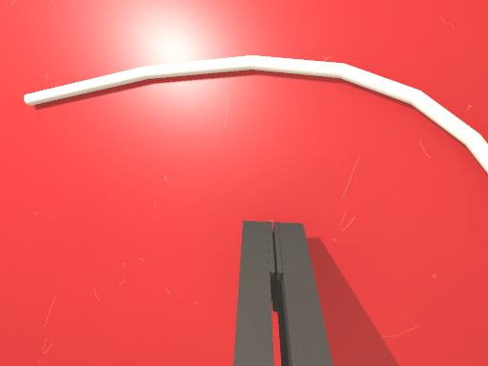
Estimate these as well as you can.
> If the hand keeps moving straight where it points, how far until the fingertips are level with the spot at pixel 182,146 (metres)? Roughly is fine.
0.03m.
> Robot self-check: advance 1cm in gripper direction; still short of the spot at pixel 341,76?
Yes
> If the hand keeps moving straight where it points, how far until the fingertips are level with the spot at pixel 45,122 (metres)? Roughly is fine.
0.05m forward.
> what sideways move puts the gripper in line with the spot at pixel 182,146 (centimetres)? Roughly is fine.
Close to 4cm left.
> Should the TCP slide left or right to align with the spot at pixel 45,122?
Left, judging by the image.
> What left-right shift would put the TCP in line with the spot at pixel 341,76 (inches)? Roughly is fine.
Should be 1in right.
